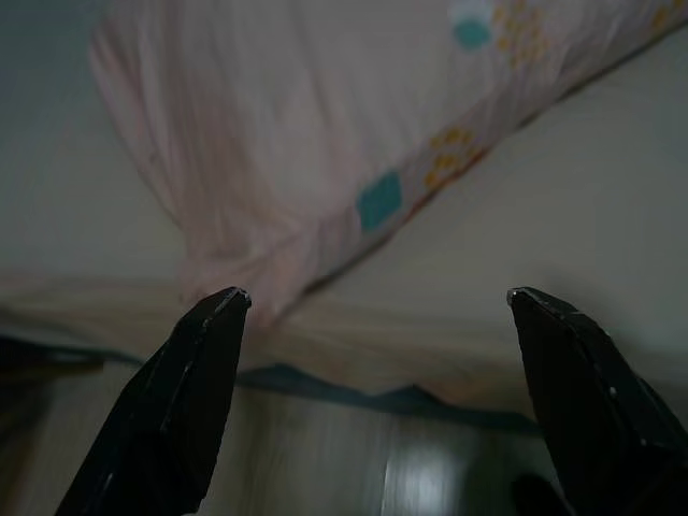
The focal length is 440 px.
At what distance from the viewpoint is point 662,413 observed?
2.76 inches

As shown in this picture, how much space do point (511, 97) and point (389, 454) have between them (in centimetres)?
62.4

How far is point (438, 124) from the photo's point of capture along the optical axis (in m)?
0.308

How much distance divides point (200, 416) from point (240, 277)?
0.678ft

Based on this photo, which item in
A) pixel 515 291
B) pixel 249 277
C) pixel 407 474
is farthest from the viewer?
pixel 407 474

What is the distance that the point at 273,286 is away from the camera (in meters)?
0.271

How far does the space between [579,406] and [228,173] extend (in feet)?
0.913

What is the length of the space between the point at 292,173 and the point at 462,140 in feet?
0.421

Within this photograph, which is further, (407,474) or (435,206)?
(407,474)

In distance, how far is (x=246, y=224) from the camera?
0.292 m

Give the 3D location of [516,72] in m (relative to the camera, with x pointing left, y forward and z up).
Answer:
(-0.126, 0.326, 0.137)

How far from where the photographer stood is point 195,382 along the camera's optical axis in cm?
7.8

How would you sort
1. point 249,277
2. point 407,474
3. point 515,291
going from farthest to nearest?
point 407,474 > point 249,277 > point 515,291

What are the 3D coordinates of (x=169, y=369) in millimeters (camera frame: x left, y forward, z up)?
(31, 76, -20)

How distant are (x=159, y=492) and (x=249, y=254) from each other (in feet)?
0.707

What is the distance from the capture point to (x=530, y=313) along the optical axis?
102mm

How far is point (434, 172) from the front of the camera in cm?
31.9

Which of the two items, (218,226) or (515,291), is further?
(218,226)

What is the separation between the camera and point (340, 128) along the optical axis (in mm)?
300

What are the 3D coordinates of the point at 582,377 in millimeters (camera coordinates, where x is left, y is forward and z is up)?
(-43, 81, -23)

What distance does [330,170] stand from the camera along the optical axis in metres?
0.288

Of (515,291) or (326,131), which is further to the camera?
(326,131)

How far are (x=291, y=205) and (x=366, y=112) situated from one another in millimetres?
88
